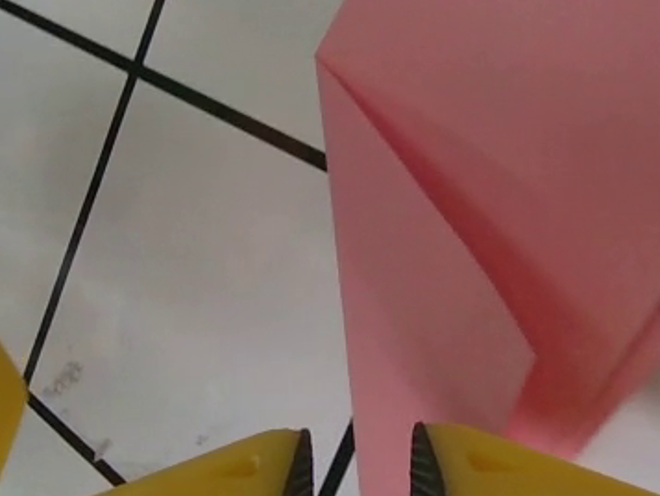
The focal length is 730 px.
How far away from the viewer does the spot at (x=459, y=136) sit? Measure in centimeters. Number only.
14.7
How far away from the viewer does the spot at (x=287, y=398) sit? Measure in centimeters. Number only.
16.9
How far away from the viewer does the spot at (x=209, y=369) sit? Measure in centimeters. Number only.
18.2
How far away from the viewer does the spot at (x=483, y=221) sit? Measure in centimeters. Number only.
14.5
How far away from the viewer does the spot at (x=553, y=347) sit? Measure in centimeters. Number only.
13.7
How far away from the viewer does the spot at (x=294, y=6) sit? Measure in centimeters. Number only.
16.9
